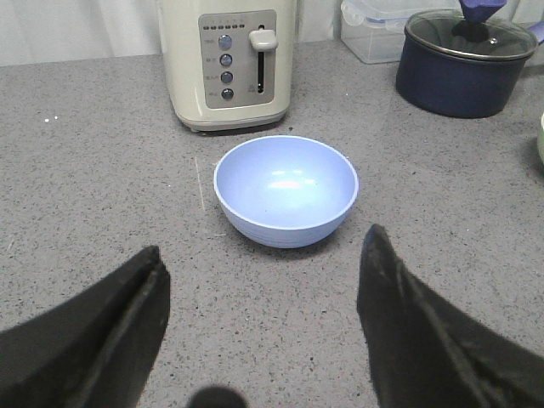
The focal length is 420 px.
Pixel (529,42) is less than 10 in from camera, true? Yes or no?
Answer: No.
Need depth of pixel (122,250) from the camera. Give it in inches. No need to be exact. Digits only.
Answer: 15
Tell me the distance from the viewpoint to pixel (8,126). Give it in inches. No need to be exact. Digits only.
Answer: 21
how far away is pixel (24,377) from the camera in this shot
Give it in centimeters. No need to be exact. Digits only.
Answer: 6
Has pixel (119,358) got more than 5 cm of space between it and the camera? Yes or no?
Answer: Yes.
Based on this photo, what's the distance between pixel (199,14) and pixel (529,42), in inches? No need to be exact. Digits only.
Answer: 17
